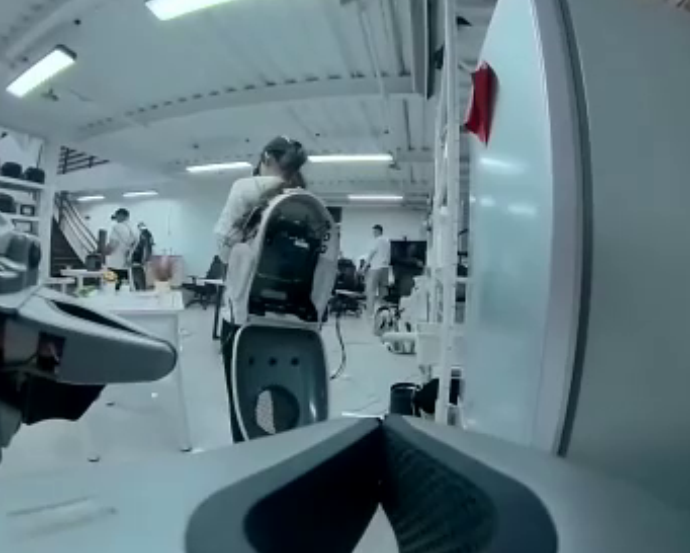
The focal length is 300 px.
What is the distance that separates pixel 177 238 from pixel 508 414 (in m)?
5.666

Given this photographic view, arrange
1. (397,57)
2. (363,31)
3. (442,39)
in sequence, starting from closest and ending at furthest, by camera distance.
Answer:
(442,39), (363,31), (397,57)

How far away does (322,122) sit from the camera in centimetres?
382.2

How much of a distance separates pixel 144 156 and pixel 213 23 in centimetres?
357.9

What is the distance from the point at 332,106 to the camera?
3359 millimetres

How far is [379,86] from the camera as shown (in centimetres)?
264.3

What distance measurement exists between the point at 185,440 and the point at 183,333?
259.7 centimetres

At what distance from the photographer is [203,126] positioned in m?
3.887

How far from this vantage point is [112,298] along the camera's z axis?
1.494 m

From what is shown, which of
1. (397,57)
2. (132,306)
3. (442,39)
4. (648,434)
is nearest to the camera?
(648,434)

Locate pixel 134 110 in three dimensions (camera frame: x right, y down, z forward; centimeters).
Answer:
(-282.0, -212.5, 336.7)

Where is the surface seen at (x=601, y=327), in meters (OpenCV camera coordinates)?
(0.293, 0.062, 0.277)

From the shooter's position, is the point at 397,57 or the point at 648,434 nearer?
the point at 648,434

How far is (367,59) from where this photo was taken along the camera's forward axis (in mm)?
2459

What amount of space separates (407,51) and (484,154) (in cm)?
243.3

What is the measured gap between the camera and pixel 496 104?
44.8 cm

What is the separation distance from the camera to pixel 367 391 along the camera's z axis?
233.6 centimetres

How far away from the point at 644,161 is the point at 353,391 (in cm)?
235.9

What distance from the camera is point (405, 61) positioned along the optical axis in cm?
241.1

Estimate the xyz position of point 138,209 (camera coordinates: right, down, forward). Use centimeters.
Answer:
(-382.0, -118.7, 510.6)

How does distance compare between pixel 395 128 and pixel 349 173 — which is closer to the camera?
pixel 395 128

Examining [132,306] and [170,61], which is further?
[170,61]

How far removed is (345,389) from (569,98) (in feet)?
7.912
